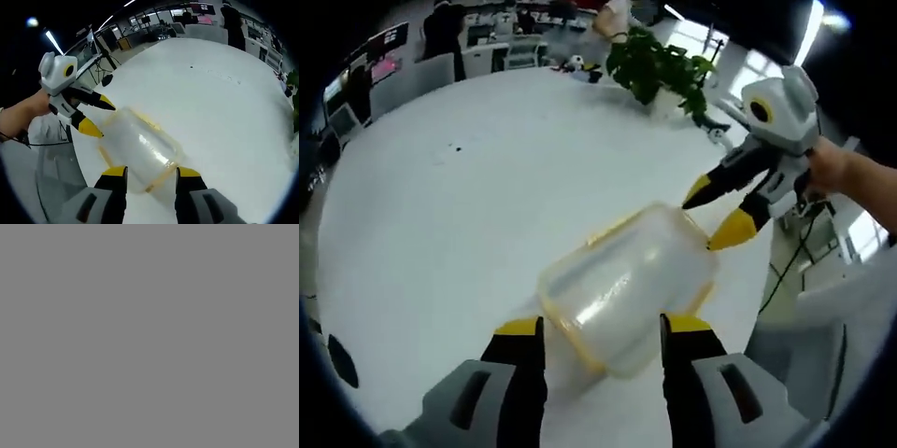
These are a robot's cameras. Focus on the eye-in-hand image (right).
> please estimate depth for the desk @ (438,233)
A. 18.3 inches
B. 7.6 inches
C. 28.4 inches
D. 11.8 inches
B.
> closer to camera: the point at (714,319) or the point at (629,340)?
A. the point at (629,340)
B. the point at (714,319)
A.
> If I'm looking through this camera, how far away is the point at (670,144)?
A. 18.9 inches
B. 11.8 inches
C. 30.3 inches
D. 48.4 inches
A.
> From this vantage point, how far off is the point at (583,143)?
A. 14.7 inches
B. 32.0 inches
A.
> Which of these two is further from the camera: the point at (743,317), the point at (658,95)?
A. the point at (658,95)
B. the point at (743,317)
A.
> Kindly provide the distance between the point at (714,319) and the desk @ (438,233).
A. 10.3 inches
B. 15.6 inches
B.
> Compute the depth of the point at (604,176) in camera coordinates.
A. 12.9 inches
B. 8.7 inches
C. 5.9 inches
A.
